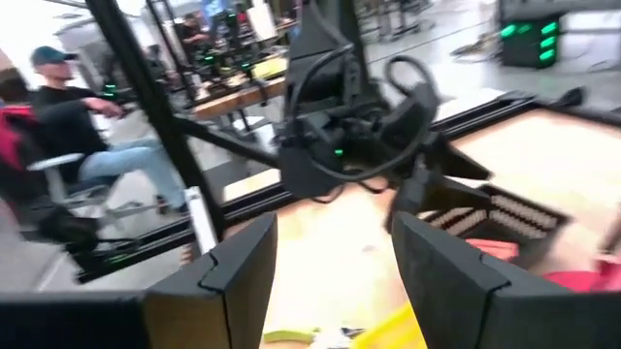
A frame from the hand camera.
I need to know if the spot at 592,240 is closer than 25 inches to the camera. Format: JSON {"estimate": true}
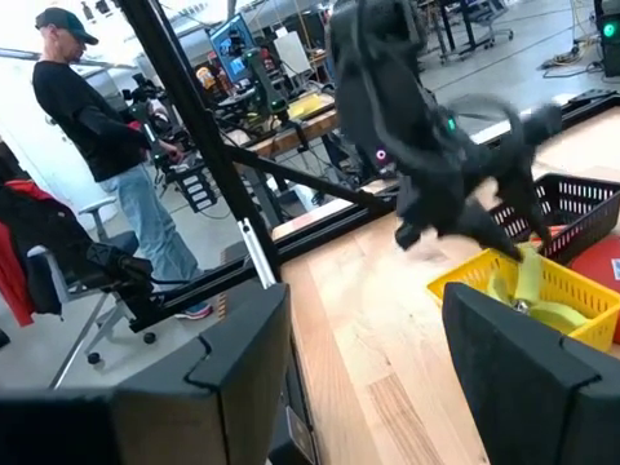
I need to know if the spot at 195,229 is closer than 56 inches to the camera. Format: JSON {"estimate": false}
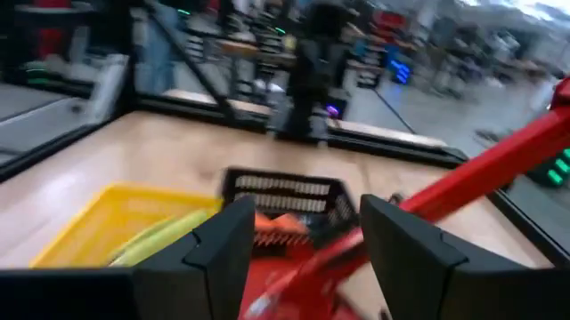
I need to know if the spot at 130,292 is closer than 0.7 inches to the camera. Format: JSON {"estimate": false}
